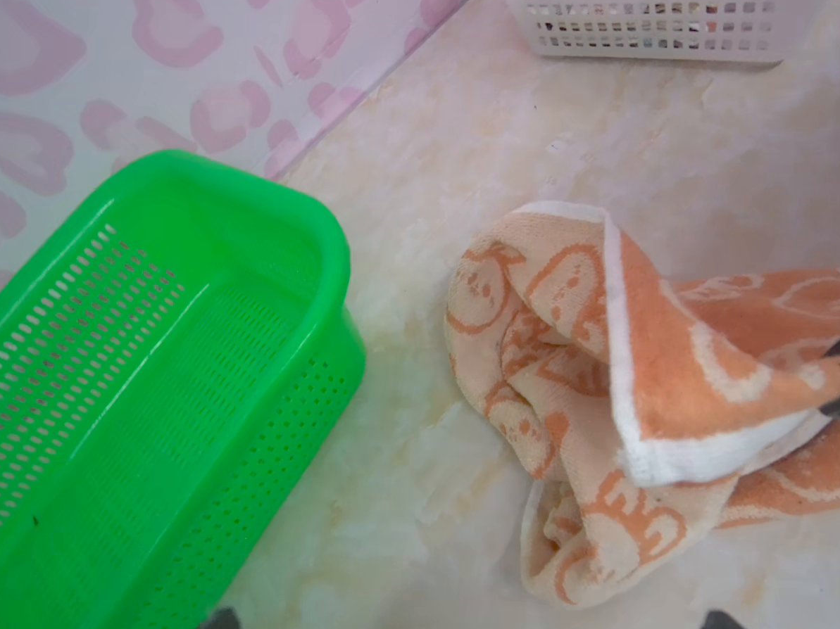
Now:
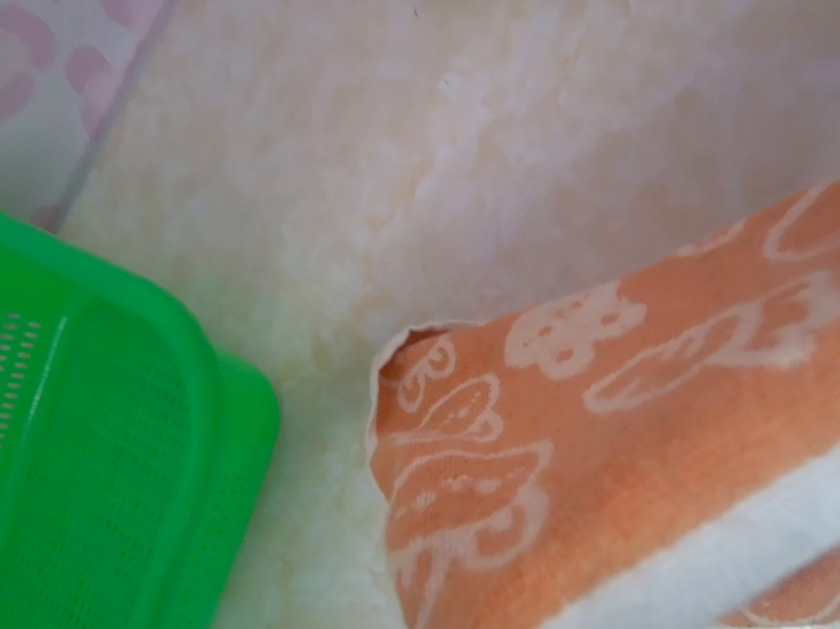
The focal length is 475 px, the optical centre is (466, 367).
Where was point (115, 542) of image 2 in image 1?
[176, 475]
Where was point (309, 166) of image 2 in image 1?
[433, 196]
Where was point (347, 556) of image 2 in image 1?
[397, 506]
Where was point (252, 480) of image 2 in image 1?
[329, 410]
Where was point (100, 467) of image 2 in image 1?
[188, 408]
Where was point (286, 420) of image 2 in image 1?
[368, 379]
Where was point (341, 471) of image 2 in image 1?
[409, 425]
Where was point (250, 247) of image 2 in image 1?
[371, 248]
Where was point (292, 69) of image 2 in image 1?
[434, 138]
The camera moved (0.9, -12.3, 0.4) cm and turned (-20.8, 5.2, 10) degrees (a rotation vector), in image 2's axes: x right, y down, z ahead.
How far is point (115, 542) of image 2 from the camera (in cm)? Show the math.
Same point in image 1: (176, 475)
Lens distortion: small, but non-square pixels can throw off triangulation
Depth by eye ≈ 32.3 cm
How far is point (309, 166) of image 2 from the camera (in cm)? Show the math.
Same point in image 1: (433, 196)
Lens distortion: small, but non-square pixels can throw off triangulation
Depth by eye ≈ 29.9 cm
